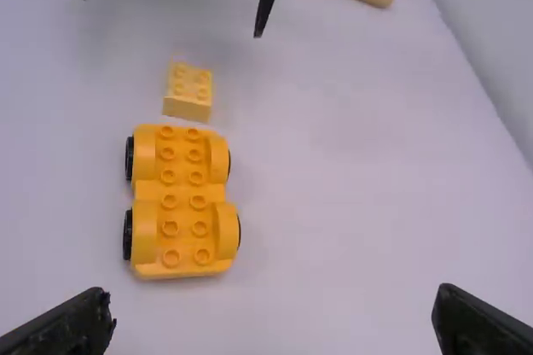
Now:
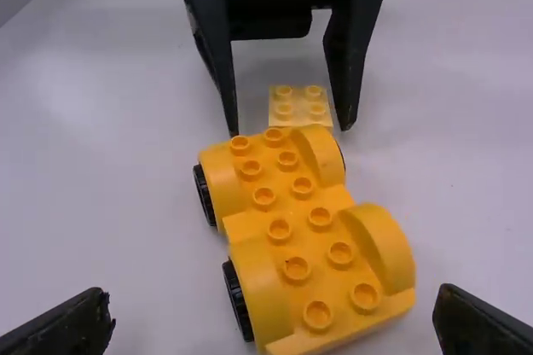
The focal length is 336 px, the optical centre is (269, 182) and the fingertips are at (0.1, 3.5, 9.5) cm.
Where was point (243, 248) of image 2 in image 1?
[142, 205]
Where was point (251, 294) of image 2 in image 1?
[137, 234]
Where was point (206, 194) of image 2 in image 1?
[131, 161]
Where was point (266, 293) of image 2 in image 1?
[146, 236]
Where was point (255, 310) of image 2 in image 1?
[136, 243]
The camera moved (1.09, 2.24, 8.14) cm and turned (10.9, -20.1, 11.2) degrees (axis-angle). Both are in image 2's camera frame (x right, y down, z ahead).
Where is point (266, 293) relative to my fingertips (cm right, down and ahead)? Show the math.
Match in image 1: (146, 236)
Lens distortion: too large to triangulate
Estimated depth ≈ 9.7 cm
Right of the camera = (x - centre x) · depth / focal length = (266 - 269) · 9.7 / 336 = -0.1 cm
Down from the camera = (y - centre y) · depth / focal length = (293 - 182) · 9.7 / 336 = 3.2 cm
Offset = (right, down, depth) - fingertips = (-0.1, 3.2, 9.7) - (0.1, 3.5, 9.5) = (-0.2, -0.3, 0.2) cm
Would closing now pinch that exact spot? yes
